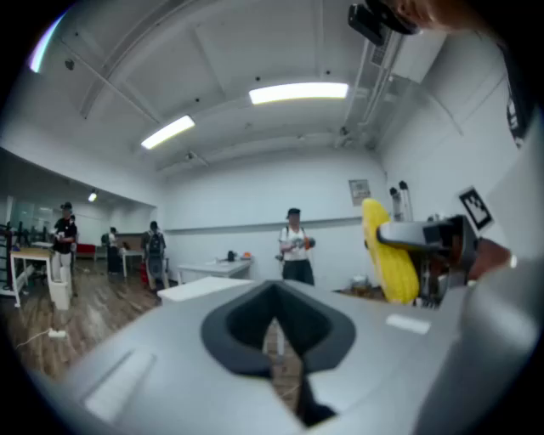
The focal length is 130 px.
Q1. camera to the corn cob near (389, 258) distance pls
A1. 12.2 cm

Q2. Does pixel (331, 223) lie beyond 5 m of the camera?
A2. no

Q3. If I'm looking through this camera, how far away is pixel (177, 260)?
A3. 284.7 cm

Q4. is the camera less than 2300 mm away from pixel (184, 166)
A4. no

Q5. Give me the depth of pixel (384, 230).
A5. 13.2 cm

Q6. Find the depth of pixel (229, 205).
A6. 269.7 cm

